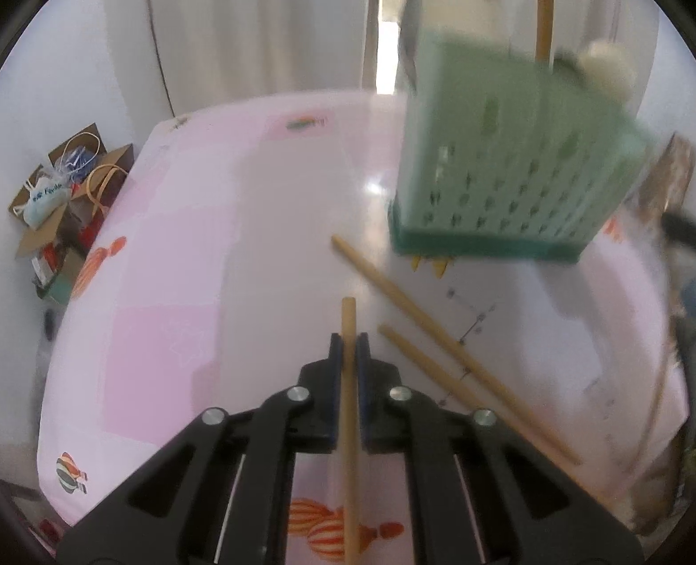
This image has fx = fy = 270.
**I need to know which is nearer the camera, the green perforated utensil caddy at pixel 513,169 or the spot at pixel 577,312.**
the green perforated utensil caddy at pixel 513,169

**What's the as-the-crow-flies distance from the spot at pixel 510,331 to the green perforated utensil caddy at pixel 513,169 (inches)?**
That's roughly 4.2 inches.

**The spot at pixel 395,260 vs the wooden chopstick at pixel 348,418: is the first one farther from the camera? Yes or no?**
Yes

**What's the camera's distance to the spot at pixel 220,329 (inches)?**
Close to 6.2 inches.

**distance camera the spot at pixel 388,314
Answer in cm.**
Close to 16.9 centimetres.

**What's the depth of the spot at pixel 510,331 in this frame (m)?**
0.162 metres from the camera.

